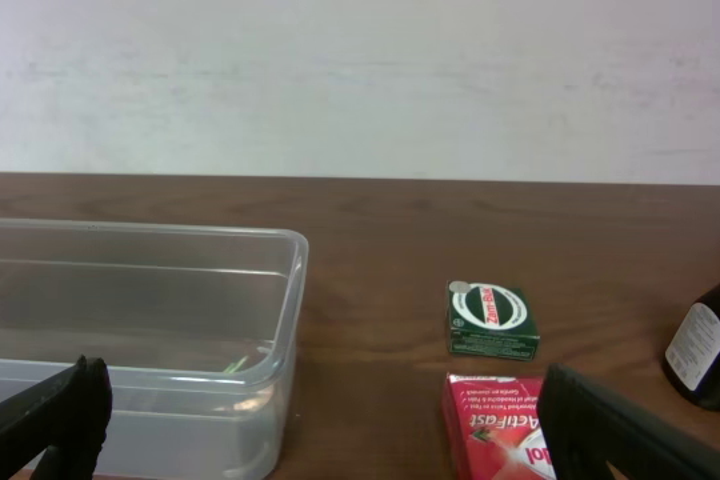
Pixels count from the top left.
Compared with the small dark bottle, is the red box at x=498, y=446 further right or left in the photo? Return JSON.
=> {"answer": "left"}
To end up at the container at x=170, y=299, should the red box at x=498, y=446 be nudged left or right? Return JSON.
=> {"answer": "left"}
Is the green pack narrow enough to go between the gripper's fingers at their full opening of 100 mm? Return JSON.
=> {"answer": true}
